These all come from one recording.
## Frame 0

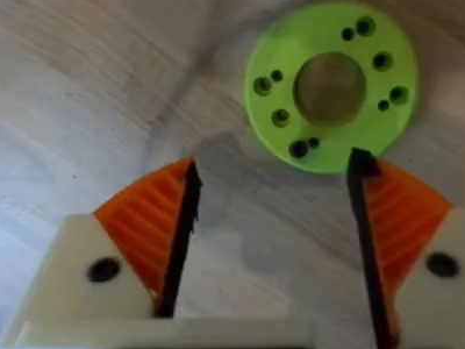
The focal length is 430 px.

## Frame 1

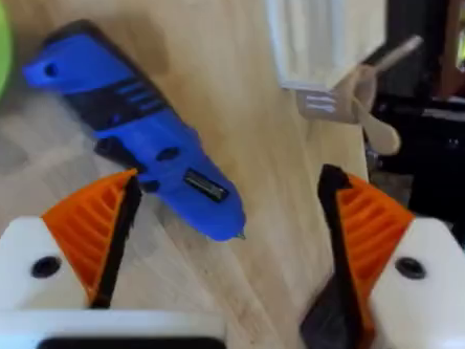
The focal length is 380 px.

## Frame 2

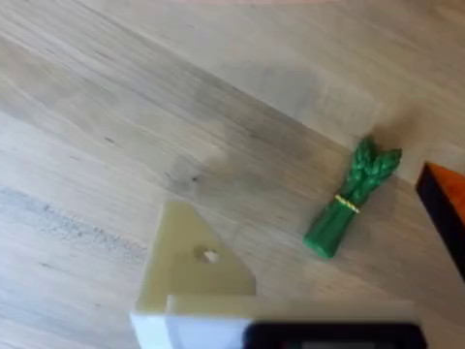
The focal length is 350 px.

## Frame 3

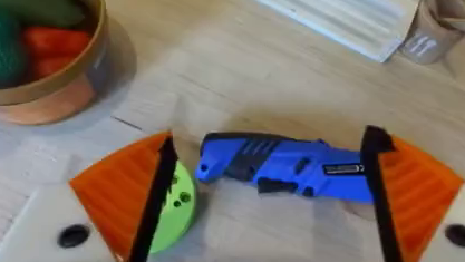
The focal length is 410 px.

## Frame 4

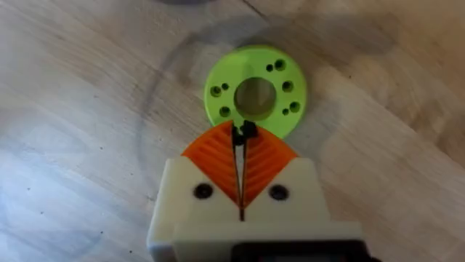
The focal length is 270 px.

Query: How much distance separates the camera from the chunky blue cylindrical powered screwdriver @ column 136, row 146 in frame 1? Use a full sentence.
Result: Measured from the camera, the chunky blue cylindrical powered screwdriver @ column 136, row 146 in frame 1 is 0.223 m away.
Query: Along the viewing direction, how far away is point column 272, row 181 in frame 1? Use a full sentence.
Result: Point column 272, row 181 in frame 1 has a depth from the camera of 0.414 m.
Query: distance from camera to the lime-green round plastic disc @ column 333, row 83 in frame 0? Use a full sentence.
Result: The lime-green round plastic disc @ column 333, row 83 in frame 0 has a depth from the camera of 0.230 m.
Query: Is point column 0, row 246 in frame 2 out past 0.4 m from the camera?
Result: No
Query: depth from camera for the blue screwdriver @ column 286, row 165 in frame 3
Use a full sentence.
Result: The camera sees the blue screwdriver @ column 286, row 165 in frame 3 at a depth of 0.349 m.
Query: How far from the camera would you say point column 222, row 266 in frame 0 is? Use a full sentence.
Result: Relative to the camera, point column 222, row 266 in frame 0 sits at a depth of 0.276 m.
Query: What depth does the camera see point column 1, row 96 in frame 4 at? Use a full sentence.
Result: The range from the camera to point column 1, row 96 in frame 4 is 0.249 m.
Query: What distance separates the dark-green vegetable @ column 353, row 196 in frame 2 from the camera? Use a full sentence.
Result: As far as I can tell, the dark-green vegetable @ column 353, row 196 in frame 2 is 0.277 m from the camera.
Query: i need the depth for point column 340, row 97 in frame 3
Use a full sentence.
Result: The range from the camera to point column 340, row 97 in frame 3 is 0.431 m.
